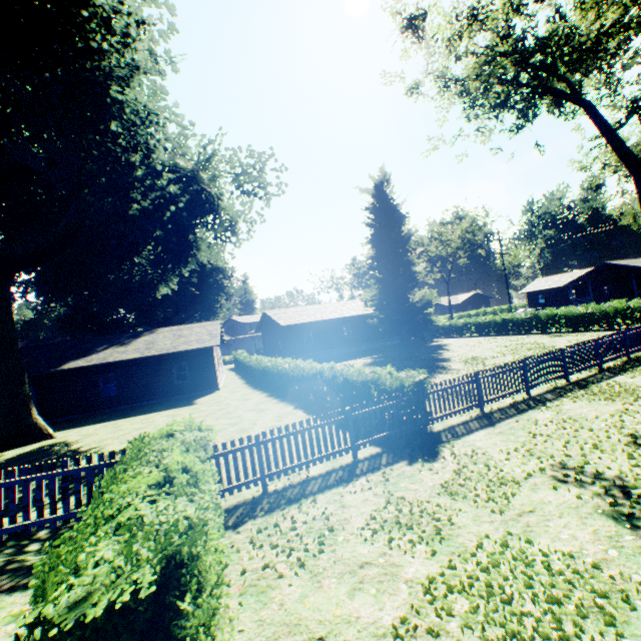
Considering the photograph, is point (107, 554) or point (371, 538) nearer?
point (107, 554)

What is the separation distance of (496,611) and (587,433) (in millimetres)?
6352

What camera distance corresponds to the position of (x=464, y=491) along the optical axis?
6.39 meters

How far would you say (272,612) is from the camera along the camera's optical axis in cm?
427

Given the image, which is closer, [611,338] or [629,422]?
[629,422]

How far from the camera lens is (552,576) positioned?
4164mm

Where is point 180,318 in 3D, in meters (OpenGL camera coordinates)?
(-20.00, 0.22, -45.88)

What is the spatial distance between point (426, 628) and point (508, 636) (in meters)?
0.85

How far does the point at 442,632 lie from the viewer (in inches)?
144

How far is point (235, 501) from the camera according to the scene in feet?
24.3

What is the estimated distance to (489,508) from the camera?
5.74m

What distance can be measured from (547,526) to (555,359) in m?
9.82

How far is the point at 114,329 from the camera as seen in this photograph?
133 ft

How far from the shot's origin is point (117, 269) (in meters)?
18.6

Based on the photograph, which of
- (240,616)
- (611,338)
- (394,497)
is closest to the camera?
(240,616)

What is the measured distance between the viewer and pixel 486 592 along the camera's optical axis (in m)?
4.02

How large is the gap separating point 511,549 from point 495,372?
295 inches

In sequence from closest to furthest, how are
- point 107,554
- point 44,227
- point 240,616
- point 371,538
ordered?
point 107,554 < point 240,616 < point 371,538 < point 44,227

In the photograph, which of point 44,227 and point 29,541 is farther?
point 44,227

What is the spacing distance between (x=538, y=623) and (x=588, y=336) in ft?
88.9

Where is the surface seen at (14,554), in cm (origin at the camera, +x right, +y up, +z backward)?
(-578, -442, -605)

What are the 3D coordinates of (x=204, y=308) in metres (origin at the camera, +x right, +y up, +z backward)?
(-18.01, 1.79, -49.91)

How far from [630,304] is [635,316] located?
55.2 inches
